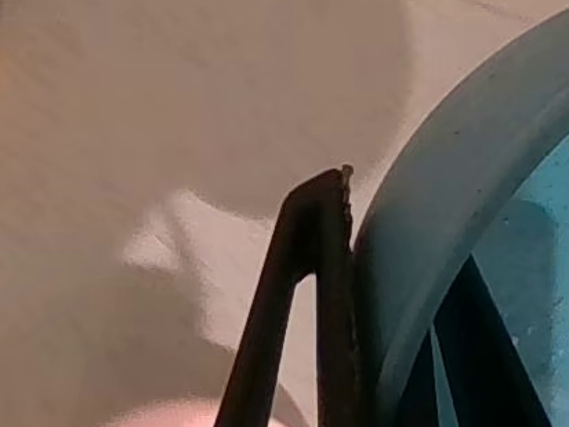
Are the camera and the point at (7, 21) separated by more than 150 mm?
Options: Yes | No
Yes
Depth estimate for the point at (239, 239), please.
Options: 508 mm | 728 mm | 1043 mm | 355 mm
355 mm
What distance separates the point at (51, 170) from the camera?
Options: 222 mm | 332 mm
332 mm
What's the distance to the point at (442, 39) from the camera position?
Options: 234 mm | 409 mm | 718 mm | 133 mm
409 mm
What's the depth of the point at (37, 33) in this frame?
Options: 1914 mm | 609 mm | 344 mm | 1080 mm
344 mm
